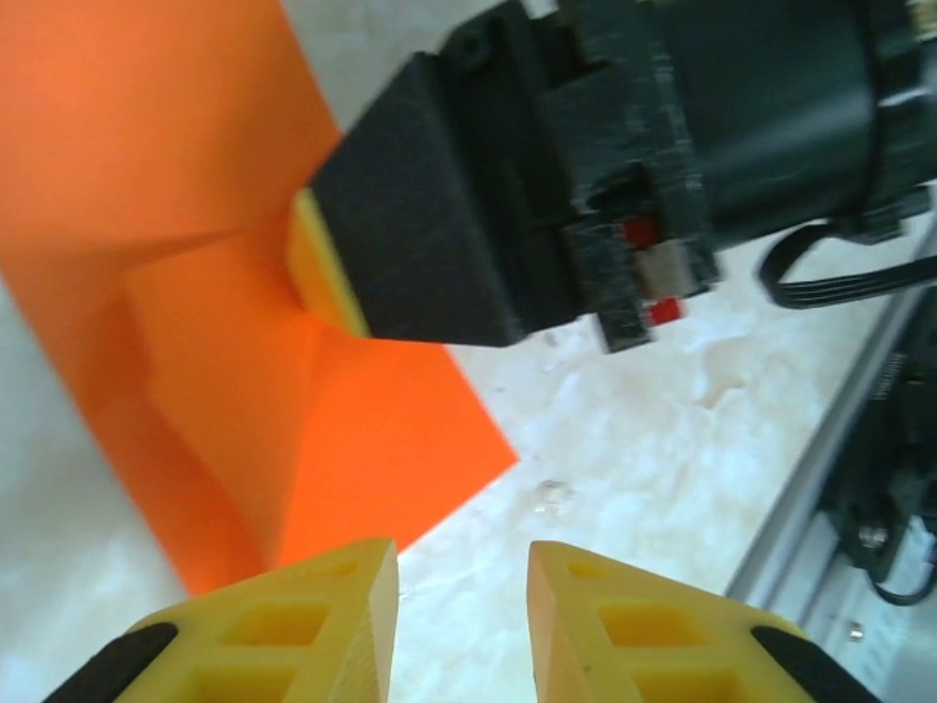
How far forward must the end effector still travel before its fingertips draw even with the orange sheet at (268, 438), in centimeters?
~6.2 cm

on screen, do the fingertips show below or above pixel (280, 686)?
above

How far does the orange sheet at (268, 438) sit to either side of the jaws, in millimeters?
left: 54 mm

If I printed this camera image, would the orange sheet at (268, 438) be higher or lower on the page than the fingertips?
higher

